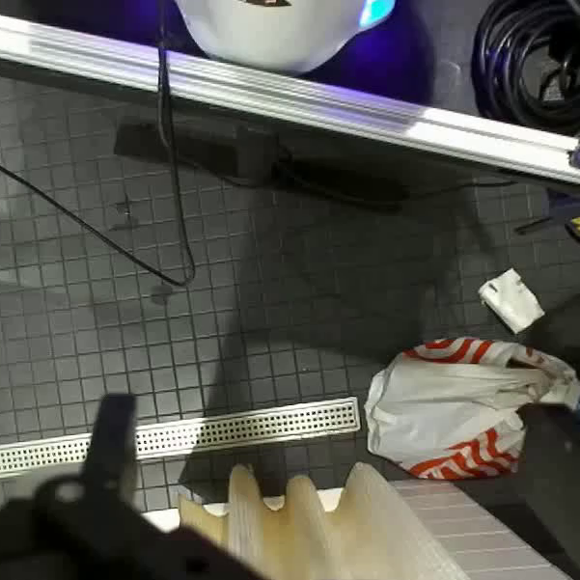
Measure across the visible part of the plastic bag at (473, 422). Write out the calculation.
Physical size ≈ 29.1 cm
Endpoints: (473, 338), (473, 477)
Size in pixels = 477 − 338 = 139 px
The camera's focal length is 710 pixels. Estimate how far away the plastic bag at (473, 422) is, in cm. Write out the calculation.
Depth = focal length × physical size / size in pixels = 710 × 29.1 / 139 = 148.6 cm
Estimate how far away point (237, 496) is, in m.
1.487
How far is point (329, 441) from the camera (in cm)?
159.8
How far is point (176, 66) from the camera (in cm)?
55.0
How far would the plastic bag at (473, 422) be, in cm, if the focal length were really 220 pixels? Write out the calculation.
Depth = focal length × physical size / size in pixels = 220 × 29.1 / 139 = 46.1 cm
